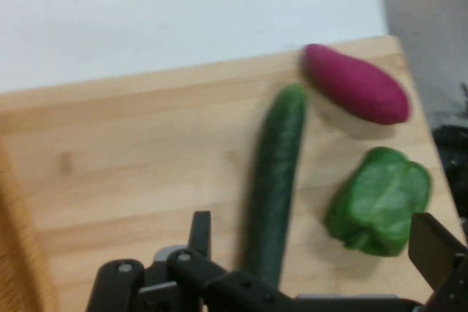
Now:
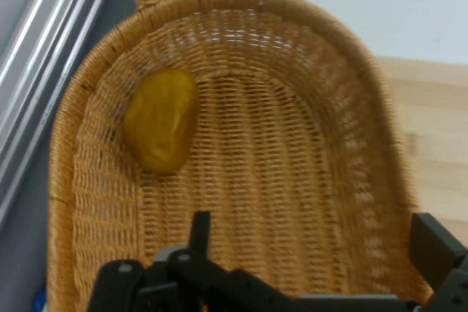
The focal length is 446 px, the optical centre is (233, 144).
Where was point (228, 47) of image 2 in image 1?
out of view
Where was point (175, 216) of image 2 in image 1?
out of view
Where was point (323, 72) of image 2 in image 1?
out of view
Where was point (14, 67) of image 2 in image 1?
out of view
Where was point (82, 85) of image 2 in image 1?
out of view
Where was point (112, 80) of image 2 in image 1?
out of view
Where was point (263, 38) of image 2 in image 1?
out of view
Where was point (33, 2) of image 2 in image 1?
out of view
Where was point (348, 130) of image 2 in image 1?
out of view
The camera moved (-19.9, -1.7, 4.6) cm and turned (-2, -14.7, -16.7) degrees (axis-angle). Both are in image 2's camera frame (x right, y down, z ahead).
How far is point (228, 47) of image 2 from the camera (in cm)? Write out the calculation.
Same point in image 1: out of view, so can't triangulate
Depth ~ 41.1 cm
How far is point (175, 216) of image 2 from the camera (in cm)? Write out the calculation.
Same point in image 1: out of view, so can't triangulate
Depth ~ 38.8 cm
